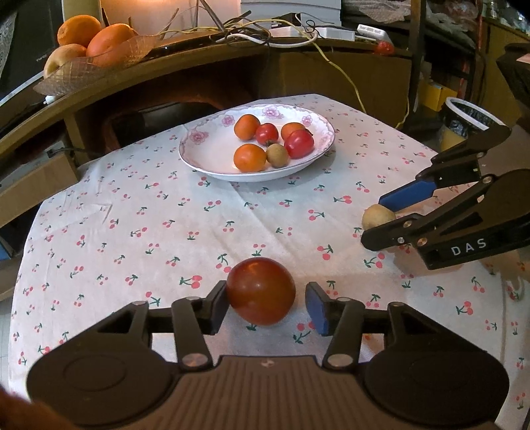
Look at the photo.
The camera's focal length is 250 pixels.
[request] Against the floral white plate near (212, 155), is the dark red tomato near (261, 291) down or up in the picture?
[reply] Down
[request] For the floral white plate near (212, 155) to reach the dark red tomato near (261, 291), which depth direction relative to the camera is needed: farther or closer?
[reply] Closer
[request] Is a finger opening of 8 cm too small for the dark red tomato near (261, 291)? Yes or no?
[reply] No
